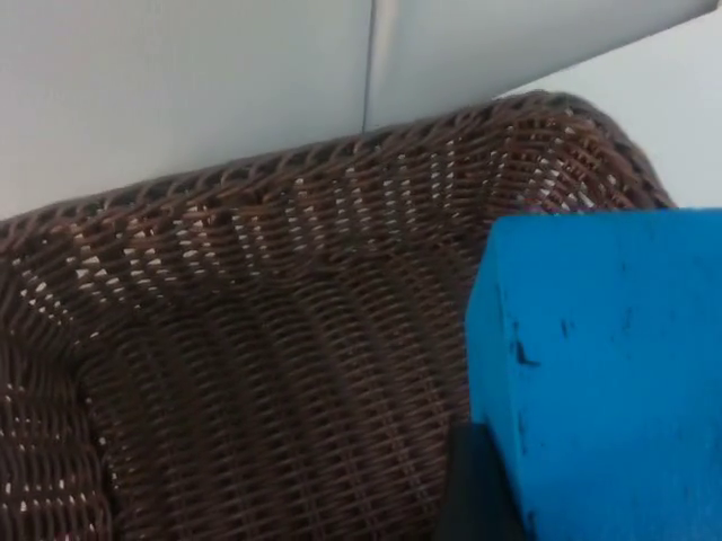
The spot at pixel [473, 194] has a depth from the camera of 33.7cm.
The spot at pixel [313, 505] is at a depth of 28.2cm.
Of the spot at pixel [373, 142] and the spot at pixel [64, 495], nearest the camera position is the spot at pixel [64, 495].
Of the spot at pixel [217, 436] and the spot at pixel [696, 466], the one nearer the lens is the spot at pixel [696, 466].
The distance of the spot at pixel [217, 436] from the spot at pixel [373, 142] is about 14.2cm.
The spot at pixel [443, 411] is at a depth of 30.4cm.
